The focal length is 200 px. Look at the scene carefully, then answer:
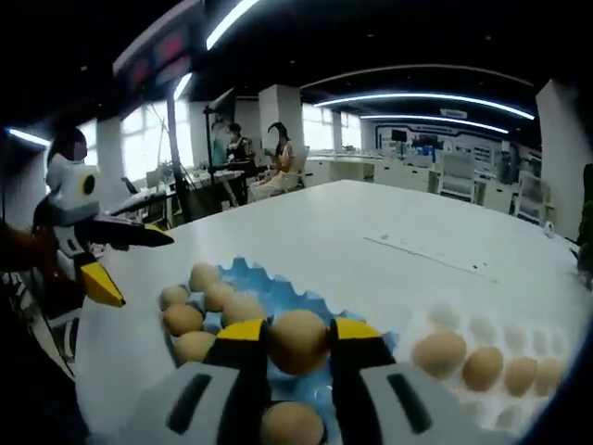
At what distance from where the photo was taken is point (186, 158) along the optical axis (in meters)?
3.570

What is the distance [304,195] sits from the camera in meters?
0.753

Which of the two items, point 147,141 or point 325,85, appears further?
point 325,85

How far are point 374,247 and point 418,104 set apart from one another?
6.325m

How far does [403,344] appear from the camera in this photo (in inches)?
4.86

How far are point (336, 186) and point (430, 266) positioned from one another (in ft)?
2.195

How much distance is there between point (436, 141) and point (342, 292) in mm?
5399

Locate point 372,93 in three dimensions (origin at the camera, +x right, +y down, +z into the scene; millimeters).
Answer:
(1833, -3421, 3766)

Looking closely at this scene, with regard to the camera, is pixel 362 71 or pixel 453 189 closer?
pixel 453 189

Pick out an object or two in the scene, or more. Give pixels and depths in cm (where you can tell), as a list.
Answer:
- table [320, 222]: 47.1 cm
- white tray [462, 324]
- brown egg [298, 340]: 9.6 cm
- blue egg tray [269, 282]: 23.0 cm

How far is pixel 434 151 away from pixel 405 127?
388.6 centimetres

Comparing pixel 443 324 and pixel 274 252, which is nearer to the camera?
pixel 443 324

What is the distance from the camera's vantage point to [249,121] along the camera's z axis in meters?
4.191

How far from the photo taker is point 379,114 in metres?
5.318

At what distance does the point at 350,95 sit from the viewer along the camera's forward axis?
4.172 m

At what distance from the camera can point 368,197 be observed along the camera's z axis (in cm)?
69.3

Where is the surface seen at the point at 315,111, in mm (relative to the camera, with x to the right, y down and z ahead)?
(497, -3545, 5097)

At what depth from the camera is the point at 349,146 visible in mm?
5656
